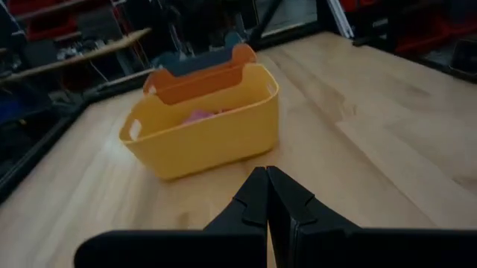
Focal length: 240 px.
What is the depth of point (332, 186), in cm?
24.9
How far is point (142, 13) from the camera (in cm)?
299.0
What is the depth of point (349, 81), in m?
0.418
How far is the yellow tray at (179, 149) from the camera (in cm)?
27.5
